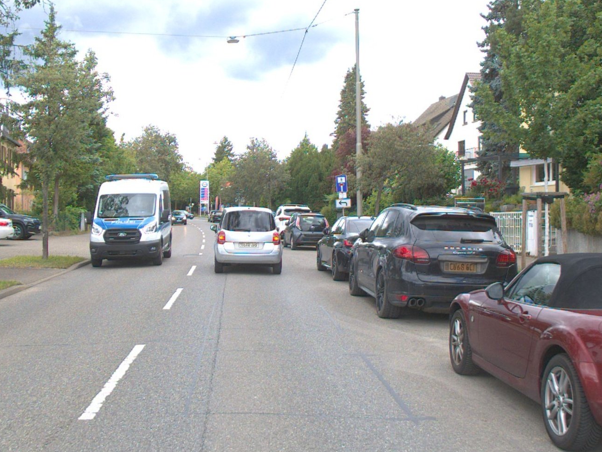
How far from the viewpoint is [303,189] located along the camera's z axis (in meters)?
66.9

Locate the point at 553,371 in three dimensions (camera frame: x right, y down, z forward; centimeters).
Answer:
(180, 99, 549)

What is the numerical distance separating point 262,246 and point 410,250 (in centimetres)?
717

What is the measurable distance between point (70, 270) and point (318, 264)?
22.9ft

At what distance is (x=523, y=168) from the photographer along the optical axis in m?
39.4

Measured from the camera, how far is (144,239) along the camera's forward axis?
20979 mm

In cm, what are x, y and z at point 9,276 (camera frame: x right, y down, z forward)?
(-694, 114, 1756)

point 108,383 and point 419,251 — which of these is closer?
point 108,383

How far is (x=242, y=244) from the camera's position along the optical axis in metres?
17.4

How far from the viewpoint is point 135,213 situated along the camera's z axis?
21.9m

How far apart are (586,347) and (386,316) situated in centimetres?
633

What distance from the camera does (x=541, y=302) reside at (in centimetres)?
600

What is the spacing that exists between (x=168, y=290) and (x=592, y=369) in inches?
406

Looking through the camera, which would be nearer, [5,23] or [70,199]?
[5,23]

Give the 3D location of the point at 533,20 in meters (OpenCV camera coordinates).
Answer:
(4.07, -3.43, 13.31)

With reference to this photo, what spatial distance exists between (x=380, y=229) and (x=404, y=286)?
2.10 meters

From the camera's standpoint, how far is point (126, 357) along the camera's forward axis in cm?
777

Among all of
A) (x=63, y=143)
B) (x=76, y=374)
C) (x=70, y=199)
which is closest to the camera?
(x=76, y=374)

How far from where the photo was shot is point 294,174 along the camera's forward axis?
2810 inches

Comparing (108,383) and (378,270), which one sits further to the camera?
(378,270)

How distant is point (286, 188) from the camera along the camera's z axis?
222 feet

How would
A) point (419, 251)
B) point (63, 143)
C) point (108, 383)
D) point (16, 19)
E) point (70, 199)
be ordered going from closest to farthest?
point (108, 383) → point (419, 251) → point (16, 19) → point (63, 143) → point (70, 199)

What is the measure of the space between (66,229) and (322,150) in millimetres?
34402
